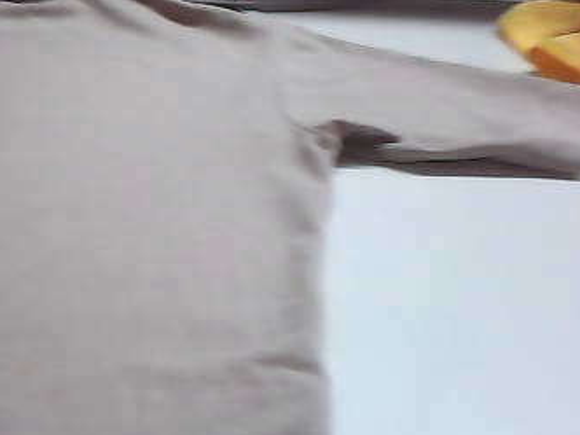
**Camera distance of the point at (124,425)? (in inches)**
11.3 in

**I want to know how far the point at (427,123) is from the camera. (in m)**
0.541 m

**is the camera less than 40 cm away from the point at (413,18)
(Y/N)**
N

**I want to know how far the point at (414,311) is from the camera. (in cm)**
36.4 cm

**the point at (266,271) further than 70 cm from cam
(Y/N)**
N

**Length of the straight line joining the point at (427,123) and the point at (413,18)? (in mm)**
226 mm

